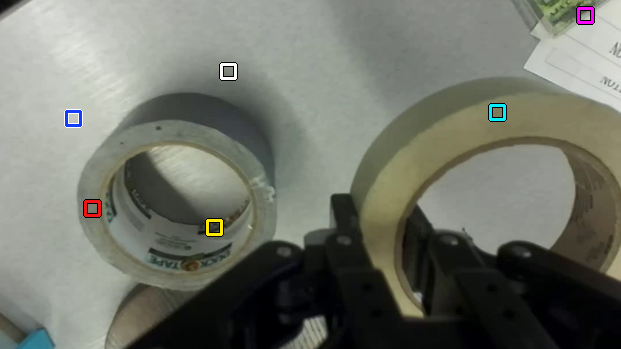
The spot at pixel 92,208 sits 21.0 centimetres from the camera.
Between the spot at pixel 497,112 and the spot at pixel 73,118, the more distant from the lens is the spot at pixel 73,118.
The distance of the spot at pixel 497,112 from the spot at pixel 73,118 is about 22.1 centimetres.
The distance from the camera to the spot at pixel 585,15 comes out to 23.5 centimetres.
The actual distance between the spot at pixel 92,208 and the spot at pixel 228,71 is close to 10.3 centimetres.
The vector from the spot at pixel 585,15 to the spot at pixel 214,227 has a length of 24.5 centimetres.
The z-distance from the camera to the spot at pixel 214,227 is 26.9 centimetres.
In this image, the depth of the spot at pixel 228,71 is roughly 23.4 centimetres.
